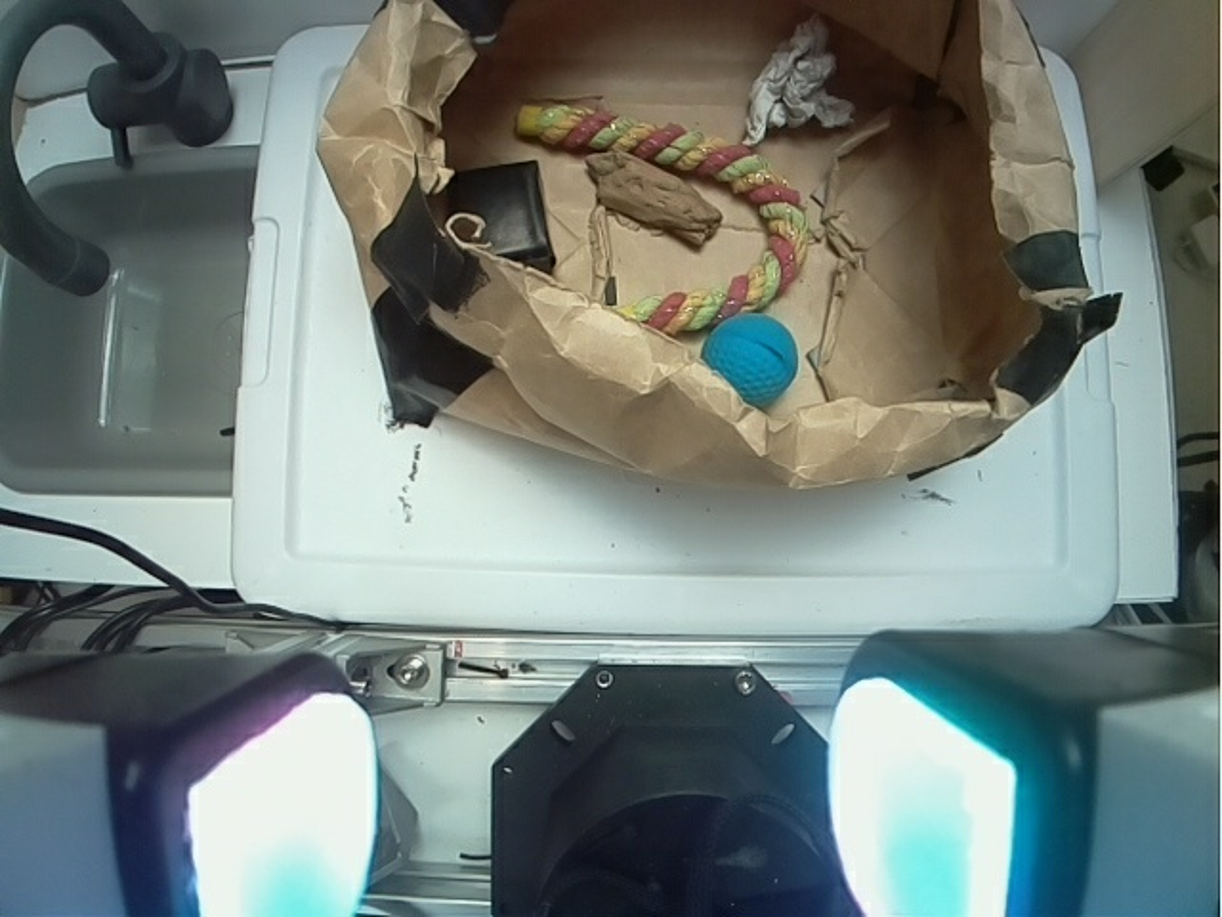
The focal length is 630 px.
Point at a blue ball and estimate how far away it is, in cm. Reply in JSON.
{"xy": [751, 358], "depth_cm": 26.0}
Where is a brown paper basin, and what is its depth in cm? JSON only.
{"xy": [571, 363], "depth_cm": 17.4}
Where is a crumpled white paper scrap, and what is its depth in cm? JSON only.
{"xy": [795, 81], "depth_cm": 26.7}
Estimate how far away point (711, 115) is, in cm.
29.1
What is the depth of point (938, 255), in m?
0.281
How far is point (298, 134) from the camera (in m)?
0.302
